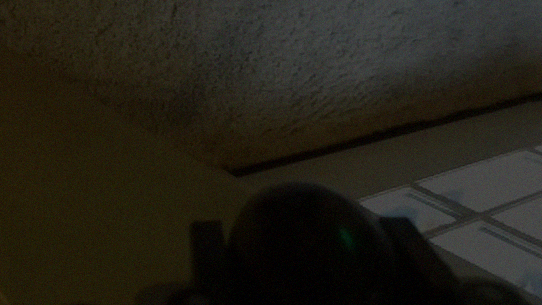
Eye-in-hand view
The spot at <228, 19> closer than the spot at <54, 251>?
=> no
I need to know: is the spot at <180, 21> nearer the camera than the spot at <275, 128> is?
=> yes
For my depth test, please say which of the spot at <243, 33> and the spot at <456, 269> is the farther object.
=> Farther: the spot at <243, 33>
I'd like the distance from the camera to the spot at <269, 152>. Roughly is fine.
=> Depth: 142 centimetres.
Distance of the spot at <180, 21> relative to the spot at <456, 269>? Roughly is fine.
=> Approximately 58 centimetres.
